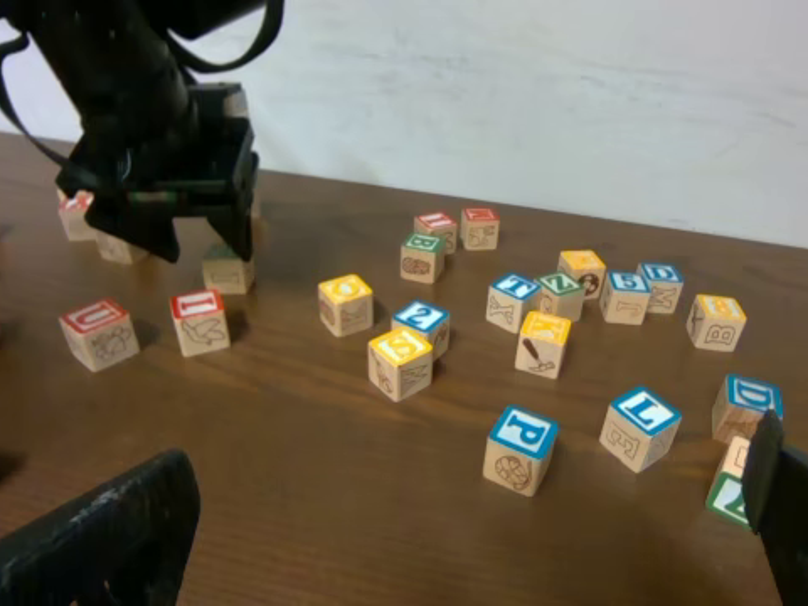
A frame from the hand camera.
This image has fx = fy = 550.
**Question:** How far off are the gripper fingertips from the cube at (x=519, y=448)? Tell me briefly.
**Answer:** 19.0 cm, roughly.

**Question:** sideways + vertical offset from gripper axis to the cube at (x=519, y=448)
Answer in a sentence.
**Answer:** The gripper should go 2.5 cm right and 11.3 cm down.

